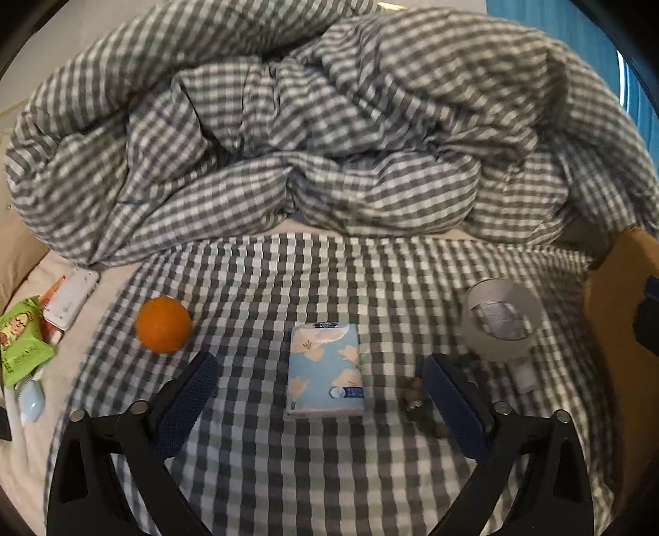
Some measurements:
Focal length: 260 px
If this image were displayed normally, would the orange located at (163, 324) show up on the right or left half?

Left

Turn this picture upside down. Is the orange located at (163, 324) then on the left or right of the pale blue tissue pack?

Right

